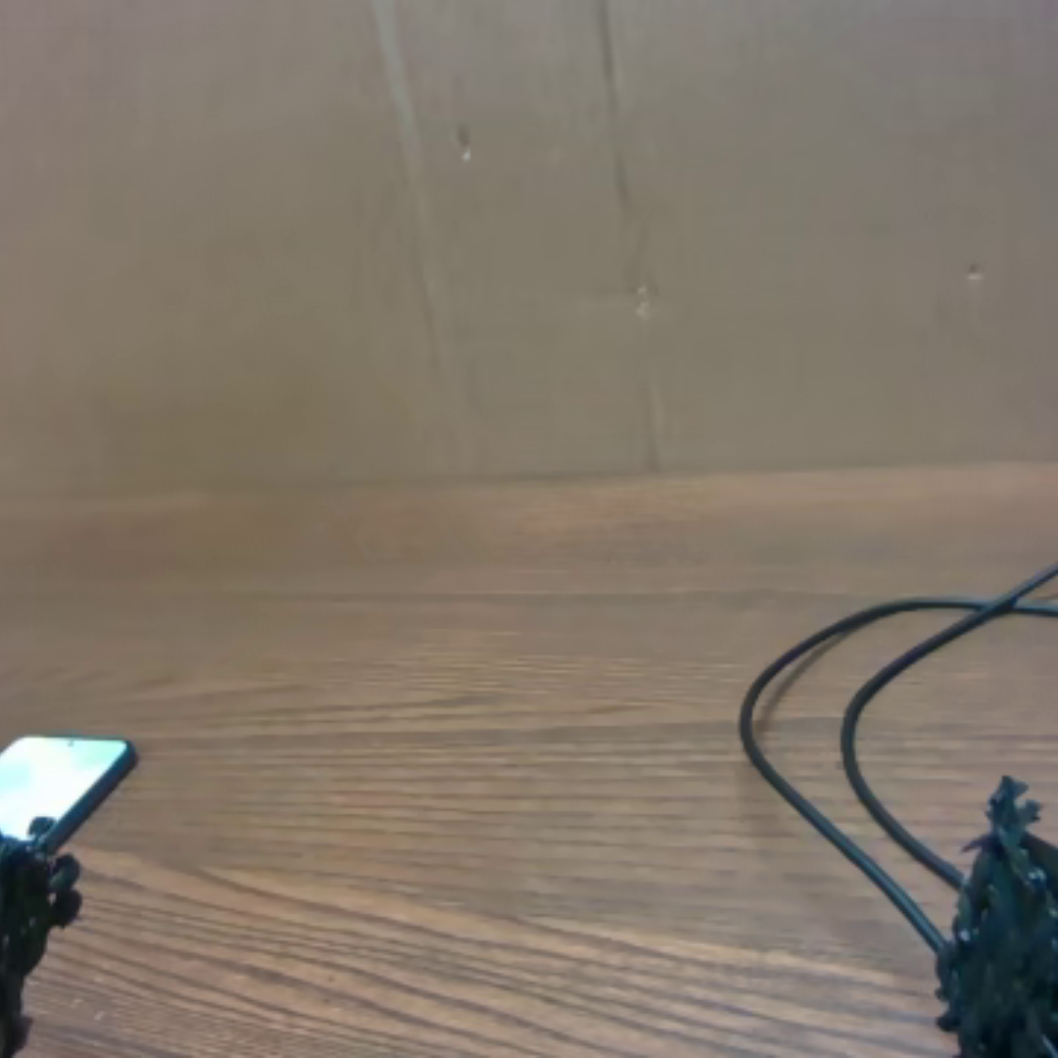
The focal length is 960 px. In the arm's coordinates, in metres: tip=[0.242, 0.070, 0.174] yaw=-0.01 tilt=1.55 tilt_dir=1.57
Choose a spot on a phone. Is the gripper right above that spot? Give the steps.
Phone: at (51, 777)
Going straight down, the gripper lands: below the image
Gap right in the image ≈ -0.252 m
Gap up in the image ≈ 0.274 m
Image right, in the arm's axes = (cos(yaw), sin(yaw)) = (cos(-0.01), sin(-0.01)) = (1.000, -0.010)
Image up, in the arm's axes = (-sin(yaw), cos(yaw)) = (0.010, 1.000)
Move = gap right · image right + gap up · image up = -0.252 · (1.000, -0.010) + 0.274 · (0.010, 1.000) = (-0.249, 0.277) m
Goal = tip + move = (0.242, 0.070) + (-0.249, 0.277) = (-0.007, 0.347) m
Length of the move = √((-0.249)² + 0.277²) = 0.372 m
Lined up (within 0.02 m)? 0.372 ≥ 0.02, so no
